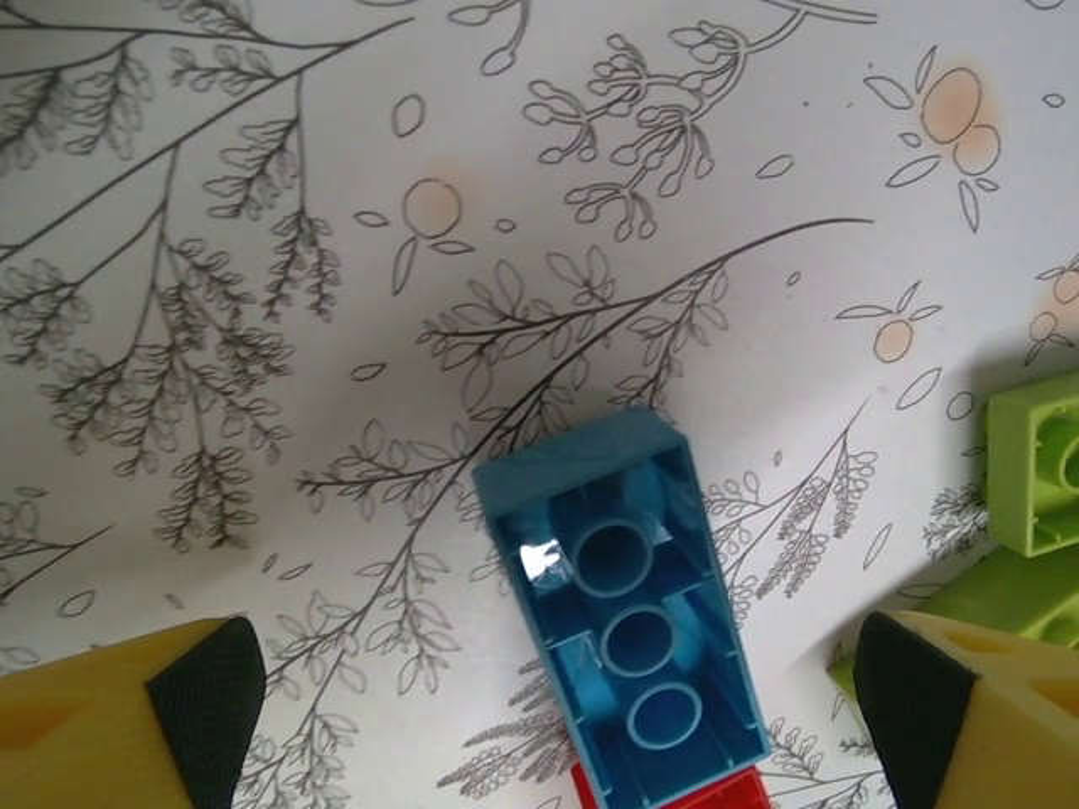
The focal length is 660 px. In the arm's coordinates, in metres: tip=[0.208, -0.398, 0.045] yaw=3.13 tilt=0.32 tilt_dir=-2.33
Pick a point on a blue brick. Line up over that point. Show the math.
Blue brick: at (628, 629)
Where the gripper would land: (544, 612)
Gap right in the picture ≈ 0.014 m
Gap up in the picture ≈ -0.006 m
Picture right, in the arm's axes = (cos(yaw), sin(yaw)) = (cos(3.13), sin(3.13)) = (-1.000, 0.012)
Picture up, in the arm's axes = (-sin(yaw), cos(yaw)) = (-0.012, -1.000)
Move = gap right · picture right + gap up · picture up = 0.014 · (-1.000, 0.012) + (-0.006) · (-0.012, -1.000) = (-0.014, 0.006) m
New position = tip + move = (0.208, -0.398) + (-0.014, 0.006) = (0.194, -0.392) m
Distance to move = √((-0.014)² + 0.006²) = 0.015 m
Already lined up (within 0.02 m)? 0.015 < 0.02, so yes
